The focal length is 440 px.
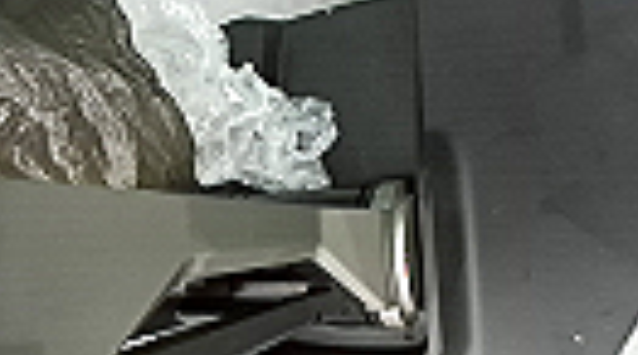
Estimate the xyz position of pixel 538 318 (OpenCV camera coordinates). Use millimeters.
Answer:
(176, 114, 343)

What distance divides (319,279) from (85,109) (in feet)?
0.537

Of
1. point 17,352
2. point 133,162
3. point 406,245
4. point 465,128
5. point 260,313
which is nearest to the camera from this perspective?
point 17,352

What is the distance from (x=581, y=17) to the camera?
1.232 feet

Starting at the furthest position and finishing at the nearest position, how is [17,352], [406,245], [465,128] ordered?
[465,128] → [406,245] → [17,352]

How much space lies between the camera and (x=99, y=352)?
123 mm

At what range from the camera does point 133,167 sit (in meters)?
0.251

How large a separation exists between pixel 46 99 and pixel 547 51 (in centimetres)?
38.0

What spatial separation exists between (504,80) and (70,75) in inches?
13.23

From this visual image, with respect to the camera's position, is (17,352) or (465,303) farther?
(465,303)

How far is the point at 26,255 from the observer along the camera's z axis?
0.109 m

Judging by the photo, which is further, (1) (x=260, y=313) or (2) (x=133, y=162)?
(2) (x=133, y=162)

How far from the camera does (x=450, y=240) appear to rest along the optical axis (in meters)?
0.369

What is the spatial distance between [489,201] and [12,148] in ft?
1.107

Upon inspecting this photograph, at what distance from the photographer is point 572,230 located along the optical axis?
13.73 inches

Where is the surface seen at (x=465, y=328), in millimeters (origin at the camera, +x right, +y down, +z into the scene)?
(120, 125, 354)

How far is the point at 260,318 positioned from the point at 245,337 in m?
0.016

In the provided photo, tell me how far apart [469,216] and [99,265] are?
0.314 metres

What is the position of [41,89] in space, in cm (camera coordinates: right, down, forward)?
(-14.4, -4.5, 23.3)

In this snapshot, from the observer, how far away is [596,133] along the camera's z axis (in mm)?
358

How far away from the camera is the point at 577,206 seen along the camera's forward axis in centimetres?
35.1

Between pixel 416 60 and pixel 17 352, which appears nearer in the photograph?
pixel 17 352

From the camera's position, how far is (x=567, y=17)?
38.0 cm
